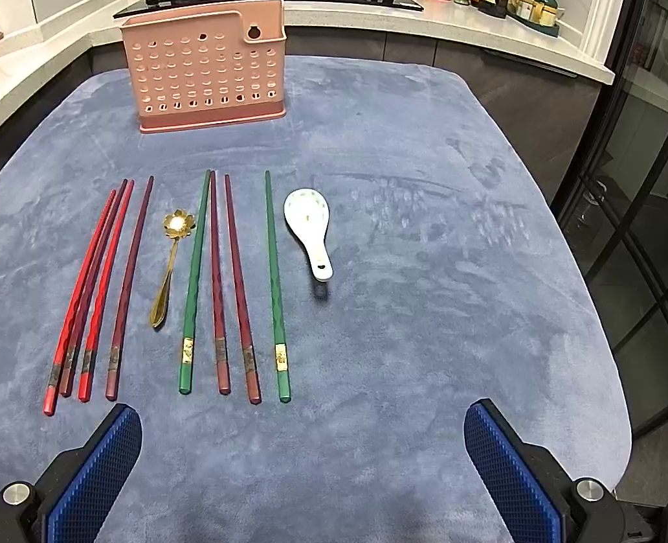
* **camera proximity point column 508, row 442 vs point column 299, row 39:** Point column 508, row 442.
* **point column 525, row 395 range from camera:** 25.8 cm.
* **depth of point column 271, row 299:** 29.8 cm.
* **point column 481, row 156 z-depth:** 46.2 cm.
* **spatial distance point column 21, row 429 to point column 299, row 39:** 86.7 cm.
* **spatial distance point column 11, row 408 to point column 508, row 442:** 31.4 cm.
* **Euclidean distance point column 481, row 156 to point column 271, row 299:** 32.7 cm.
